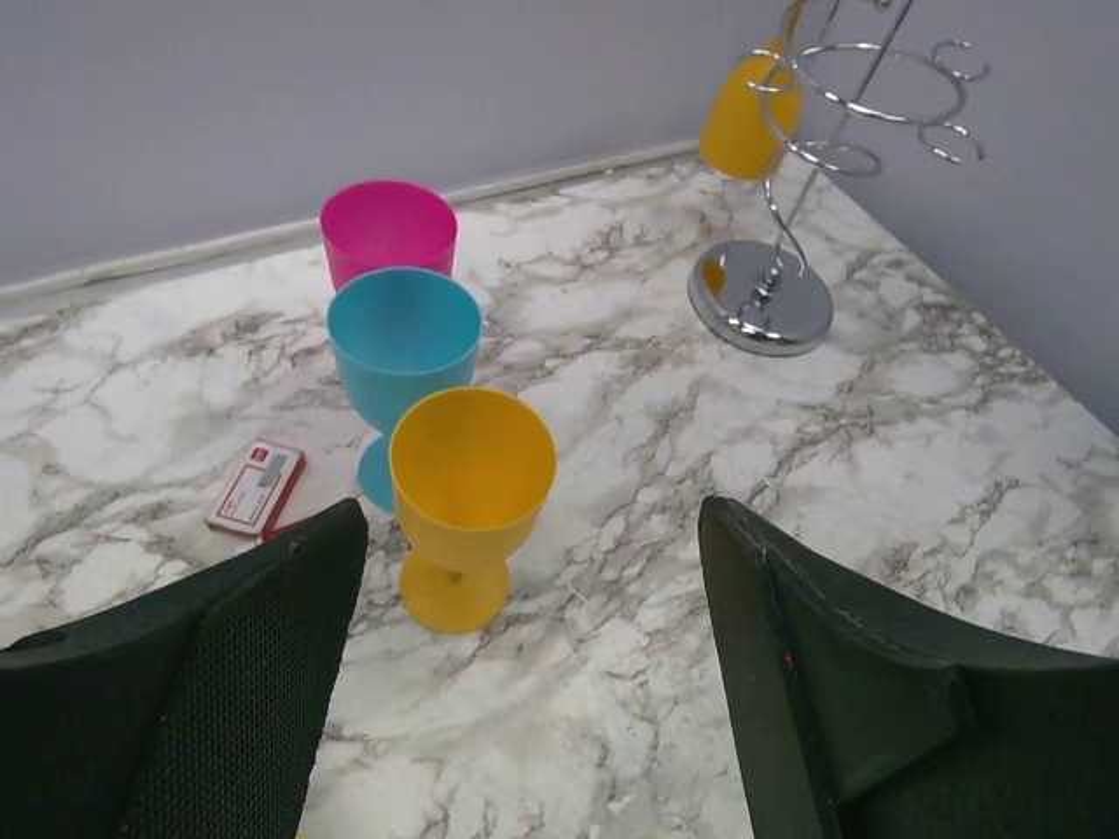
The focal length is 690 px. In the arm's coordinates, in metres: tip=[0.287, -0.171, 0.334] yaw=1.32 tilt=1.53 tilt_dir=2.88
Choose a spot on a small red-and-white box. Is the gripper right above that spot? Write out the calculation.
Small red-and-white box: pixel (250, 506)
Where the gripper would land: (461, 790)
Offset right in the image ≈ -0.156 m
Offset up in the image ≈ 0.165 m
Image right, in the arm's axes = (cos(yaw), sin(yaw)) = (cos(1.32), sin(1.32)) = (0.248, 0.969)
Image up, in the arm's axes = (-sin(yaw), cos(yaw)) = (-0.969, 0.248)
Move = offset right × image right + offset up × image up = -0.156 × (0.248, 0.969) + 0.165 × (-0.969, 0.248) = (-0.199, -0.110) m
Goal = tip + move = (0.287, -0.171) + (-0.199, -0.110) = (0.088, -0.281) m
Distance to move = √((-0.199)² + (-0.110)²) = 0.227 m
Lined up (within 0.02 m)? 0.227 ≥ 0.02, so no
